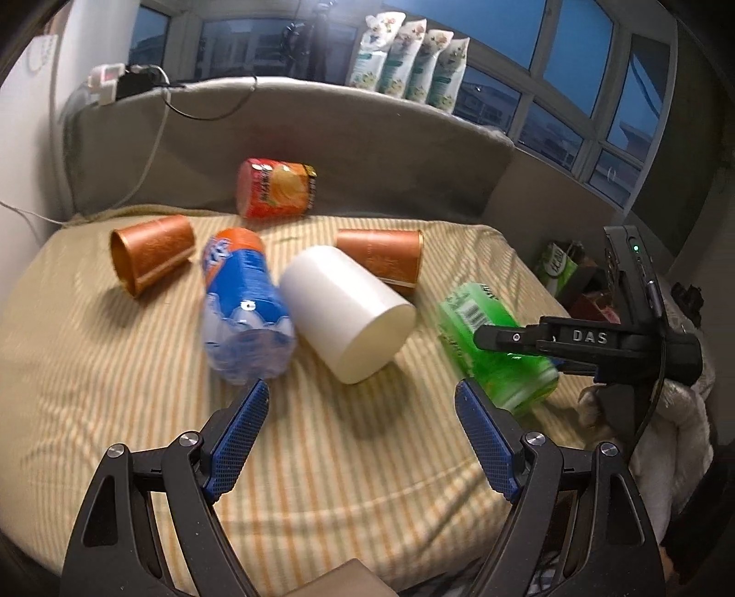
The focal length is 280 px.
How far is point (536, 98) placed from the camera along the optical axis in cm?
97.4

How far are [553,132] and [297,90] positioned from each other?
1.640m

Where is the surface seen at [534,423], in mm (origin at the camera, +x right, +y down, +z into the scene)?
(159, 108, 209)

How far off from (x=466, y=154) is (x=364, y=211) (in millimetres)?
220

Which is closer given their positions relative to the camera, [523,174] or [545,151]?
[523,174]

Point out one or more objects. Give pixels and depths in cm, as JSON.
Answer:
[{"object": "sill", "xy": [321, 98], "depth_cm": 32.8}, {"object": "white cup", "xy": [344, 312], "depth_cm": 17.8}, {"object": "green bottle", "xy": [501, 374], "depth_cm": 18.6}, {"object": "blue-labelled bottle", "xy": [244, 303], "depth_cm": 16.4}, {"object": "orange snack can", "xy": [276, 188], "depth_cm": 32.7}, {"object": "striped cushion", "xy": [322, 459], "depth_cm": 16.3}]

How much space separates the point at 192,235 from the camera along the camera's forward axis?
0.251 metres

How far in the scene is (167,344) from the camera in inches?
7.69

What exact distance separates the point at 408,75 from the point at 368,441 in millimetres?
654

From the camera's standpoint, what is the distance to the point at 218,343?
15.5cm

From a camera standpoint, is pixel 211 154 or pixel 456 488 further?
pixel 211 154

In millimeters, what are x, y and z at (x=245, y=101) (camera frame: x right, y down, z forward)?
(-166, -290, 298)

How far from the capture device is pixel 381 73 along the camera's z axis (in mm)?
437

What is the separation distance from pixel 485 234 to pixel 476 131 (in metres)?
0.195

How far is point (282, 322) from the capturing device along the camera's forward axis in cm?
17.5

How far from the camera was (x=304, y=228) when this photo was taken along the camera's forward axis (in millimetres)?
362

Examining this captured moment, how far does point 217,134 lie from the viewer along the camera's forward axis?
1.041 ft

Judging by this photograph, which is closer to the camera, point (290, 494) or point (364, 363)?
point (290, 494)
